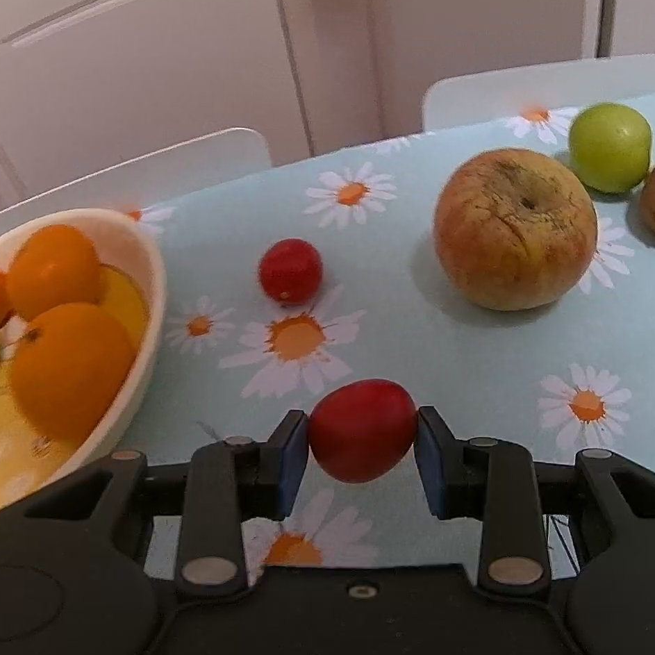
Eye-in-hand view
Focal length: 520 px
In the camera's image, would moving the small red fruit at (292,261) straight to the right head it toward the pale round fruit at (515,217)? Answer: yes
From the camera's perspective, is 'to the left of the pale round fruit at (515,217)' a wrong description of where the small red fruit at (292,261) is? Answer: no
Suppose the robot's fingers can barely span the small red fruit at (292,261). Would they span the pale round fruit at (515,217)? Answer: no
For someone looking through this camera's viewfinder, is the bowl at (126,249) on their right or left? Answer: left
